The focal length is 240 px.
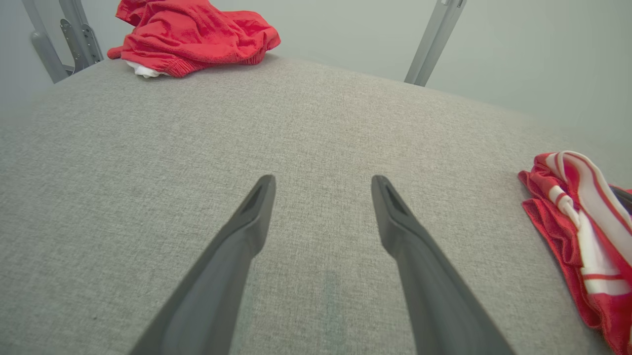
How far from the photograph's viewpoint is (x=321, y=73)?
36.3 cm

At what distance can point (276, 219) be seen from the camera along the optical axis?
16.9cm

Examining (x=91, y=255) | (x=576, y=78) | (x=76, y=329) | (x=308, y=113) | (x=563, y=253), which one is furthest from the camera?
(x=576, y=78)

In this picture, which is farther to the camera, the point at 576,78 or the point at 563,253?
the point at 576,78

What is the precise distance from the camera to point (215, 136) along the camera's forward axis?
0.709 feet

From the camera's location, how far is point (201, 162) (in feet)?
0.633

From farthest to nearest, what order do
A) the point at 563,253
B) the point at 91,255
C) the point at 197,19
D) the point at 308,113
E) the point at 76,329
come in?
the point at 197,19 > the point at 308,113 > the point at 563,253 > the point at 91,255 > the point at 76,329

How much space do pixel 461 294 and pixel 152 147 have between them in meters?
0.227

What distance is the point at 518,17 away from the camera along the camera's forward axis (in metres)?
0.575

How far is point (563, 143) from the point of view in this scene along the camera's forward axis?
33.1 cm

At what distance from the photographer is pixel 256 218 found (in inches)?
3.17

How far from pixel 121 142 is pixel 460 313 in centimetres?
25.0

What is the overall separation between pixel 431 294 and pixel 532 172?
0.799 ft

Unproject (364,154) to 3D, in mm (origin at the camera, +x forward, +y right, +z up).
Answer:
(229, 45, 15)

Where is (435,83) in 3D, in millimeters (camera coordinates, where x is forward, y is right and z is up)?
(709, 355, 258)

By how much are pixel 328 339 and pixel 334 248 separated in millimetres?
51

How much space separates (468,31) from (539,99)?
322 mm

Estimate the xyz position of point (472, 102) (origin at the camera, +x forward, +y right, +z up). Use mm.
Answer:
(398, 261, 114)

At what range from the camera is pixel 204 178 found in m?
0.183

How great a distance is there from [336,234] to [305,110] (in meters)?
0.151

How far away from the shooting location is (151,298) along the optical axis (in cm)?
12.8

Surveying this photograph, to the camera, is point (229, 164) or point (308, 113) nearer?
point (229, 164)

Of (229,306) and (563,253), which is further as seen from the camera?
(563,253)
